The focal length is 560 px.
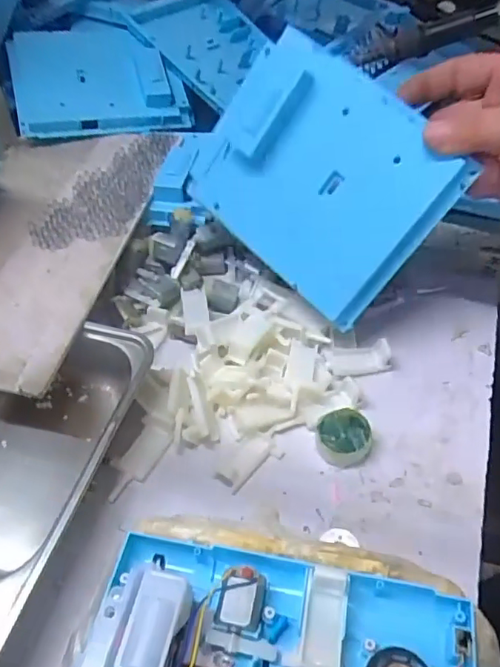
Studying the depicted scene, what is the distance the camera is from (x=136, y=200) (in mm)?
442

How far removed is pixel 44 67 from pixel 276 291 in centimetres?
33.0

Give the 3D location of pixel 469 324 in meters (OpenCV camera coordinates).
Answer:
(0.160, -0.006, 0.413)

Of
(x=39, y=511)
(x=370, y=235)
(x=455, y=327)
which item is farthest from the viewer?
(x=455, y=327)

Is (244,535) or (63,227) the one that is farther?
(63,227)

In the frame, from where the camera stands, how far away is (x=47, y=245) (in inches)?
16.10

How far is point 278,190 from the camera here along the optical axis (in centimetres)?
36.8

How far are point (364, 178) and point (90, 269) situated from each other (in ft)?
0.631

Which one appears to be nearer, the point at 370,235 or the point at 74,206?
the point at 370,235

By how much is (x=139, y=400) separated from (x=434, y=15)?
713 millimetres

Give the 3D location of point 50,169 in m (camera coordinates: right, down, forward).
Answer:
(-0.175, -0.143, 0.488)

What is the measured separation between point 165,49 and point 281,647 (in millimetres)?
529

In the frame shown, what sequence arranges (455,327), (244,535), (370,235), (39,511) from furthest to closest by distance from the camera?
(455,327), (370,235), (39,511), (244,535)

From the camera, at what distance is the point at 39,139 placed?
51.2cm

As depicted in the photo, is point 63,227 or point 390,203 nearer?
point 390,203

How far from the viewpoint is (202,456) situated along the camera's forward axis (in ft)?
1.123

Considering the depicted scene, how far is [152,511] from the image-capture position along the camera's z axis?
318 millimetres

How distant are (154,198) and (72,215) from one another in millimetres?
67

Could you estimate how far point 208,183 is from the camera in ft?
1.296

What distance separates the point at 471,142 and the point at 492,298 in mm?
162

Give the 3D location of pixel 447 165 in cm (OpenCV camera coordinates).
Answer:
(11.1, -9.4, 32.2)

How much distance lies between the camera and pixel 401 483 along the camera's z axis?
329 mm

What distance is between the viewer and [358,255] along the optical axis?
0.346 m
